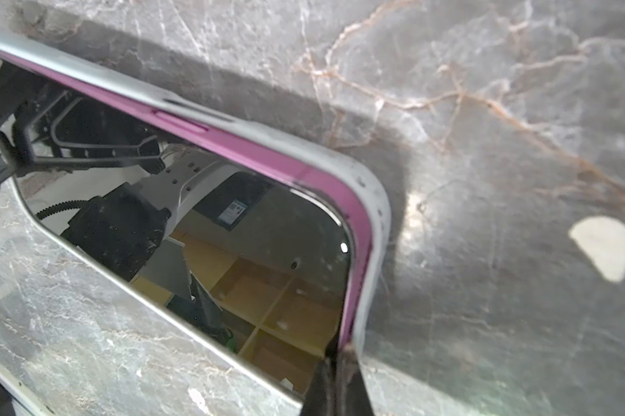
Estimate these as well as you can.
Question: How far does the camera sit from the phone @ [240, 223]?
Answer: 10.4 cm

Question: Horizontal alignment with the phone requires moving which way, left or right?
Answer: left

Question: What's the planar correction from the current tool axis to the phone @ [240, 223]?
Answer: left: 2.6 cm; up: 2.7 cm

